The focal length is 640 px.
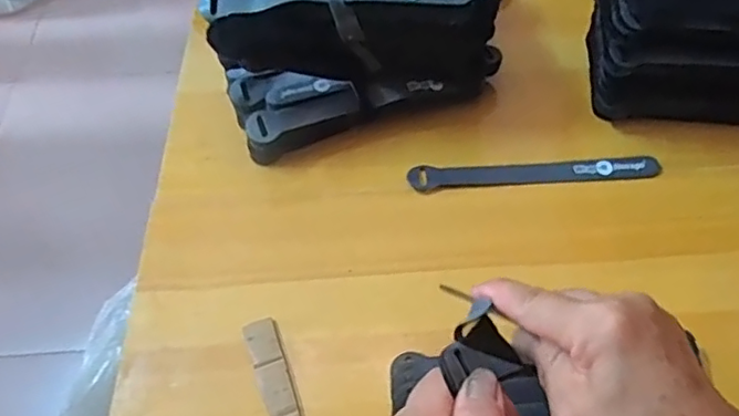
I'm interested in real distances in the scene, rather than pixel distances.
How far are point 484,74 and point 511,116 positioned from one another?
5.2 cm

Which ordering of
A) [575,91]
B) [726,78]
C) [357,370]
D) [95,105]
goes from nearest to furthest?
[357,370] → [726,78] → [575,91] → [95,105]

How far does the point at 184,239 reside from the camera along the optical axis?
0.509m

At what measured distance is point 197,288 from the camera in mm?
487

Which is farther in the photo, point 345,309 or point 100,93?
point 100,93

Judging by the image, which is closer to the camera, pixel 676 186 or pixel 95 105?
pixel 676 186

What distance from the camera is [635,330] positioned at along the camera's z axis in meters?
0.259

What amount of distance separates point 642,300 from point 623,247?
236 mm

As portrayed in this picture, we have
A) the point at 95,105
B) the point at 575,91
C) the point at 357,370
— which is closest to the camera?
the point at 357,370

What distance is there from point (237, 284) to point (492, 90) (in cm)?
28.4

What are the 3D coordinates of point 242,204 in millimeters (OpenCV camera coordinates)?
(-100, -3, 528)

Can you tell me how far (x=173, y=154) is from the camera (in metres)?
0.556

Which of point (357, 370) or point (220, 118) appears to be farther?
point (220, 118)

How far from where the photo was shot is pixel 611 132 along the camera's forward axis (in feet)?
1.740

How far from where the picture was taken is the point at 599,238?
0.496 m

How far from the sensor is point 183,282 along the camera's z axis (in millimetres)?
491

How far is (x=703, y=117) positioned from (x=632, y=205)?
0.107m

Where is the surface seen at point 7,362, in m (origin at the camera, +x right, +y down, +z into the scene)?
(-0.598, 0.258, 1.119)

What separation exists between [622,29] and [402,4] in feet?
0.522

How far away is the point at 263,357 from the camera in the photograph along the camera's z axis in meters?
0.436

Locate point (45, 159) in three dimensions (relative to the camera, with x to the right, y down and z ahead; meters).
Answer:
(-0.695, -0.102, 1.465)

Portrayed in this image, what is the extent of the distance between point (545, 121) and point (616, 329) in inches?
13.02

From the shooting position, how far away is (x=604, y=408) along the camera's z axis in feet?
0.828
